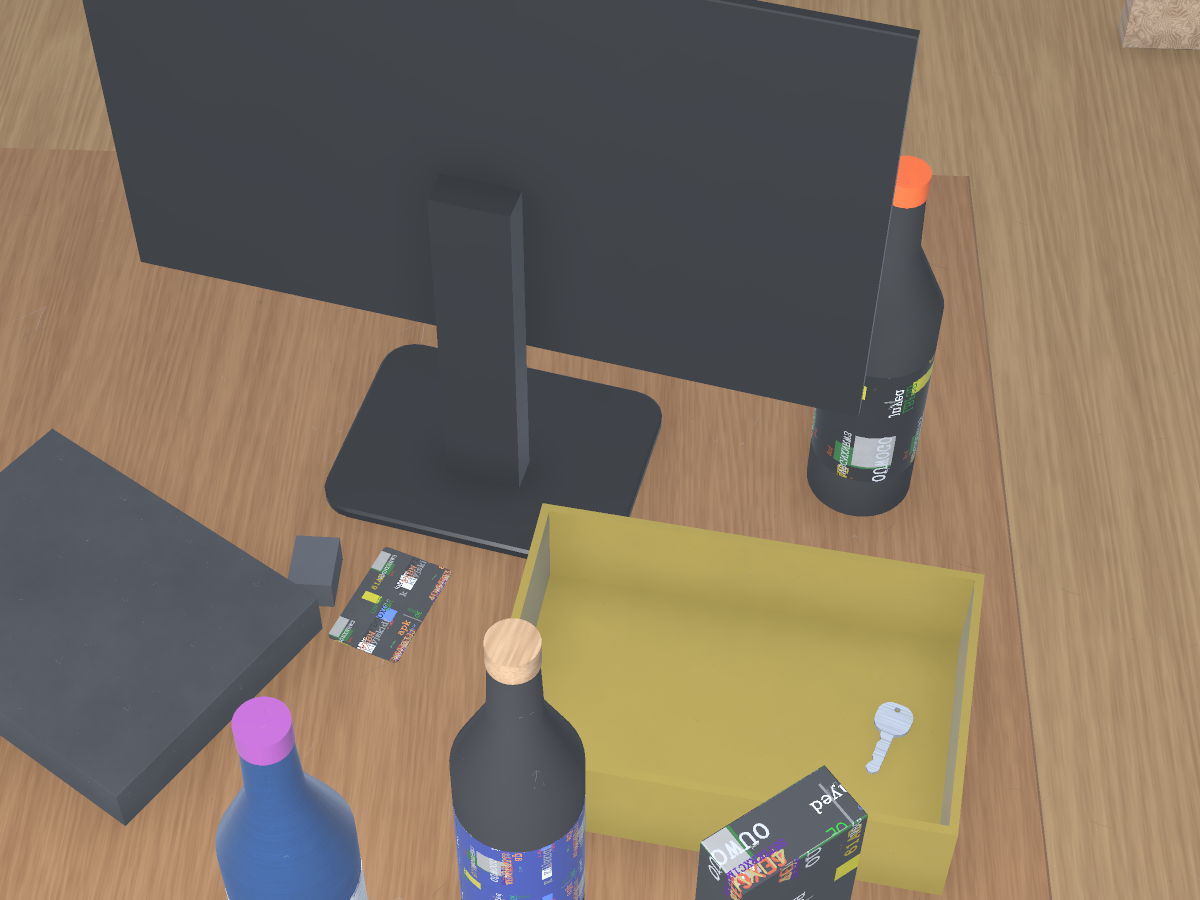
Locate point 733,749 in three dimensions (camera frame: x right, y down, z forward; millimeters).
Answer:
(88, 198, 1395)

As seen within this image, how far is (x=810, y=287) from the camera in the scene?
1.330m

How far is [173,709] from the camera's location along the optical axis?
1.370m

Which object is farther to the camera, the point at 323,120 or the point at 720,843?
the point at 323,120

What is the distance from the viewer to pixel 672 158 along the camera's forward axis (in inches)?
50.42

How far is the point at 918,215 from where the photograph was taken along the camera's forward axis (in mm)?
1331

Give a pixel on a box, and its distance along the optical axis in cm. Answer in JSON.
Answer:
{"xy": [126, 626], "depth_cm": 141.2}

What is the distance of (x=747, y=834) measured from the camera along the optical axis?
1169 mm

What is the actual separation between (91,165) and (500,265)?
1.809 feet

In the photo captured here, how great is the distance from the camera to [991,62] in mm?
3076

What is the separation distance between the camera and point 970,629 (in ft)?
4.497

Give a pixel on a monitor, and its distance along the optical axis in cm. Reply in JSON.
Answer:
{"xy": [523, 214], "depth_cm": 135.3}

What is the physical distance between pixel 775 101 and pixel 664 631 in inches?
15.93

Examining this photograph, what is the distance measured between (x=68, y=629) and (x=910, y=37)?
677mm

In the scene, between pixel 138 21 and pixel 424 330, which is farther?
pixel 424 330

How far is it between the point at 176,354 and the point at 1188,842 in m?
1.247

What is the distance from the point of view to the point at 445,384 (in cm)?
146.1

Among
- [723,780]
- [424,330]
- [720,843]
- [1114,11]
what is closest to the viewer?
[720,843]

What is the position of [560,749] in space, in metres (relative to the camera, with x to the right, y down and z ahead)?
(-0.022, 0.163, 1.149)
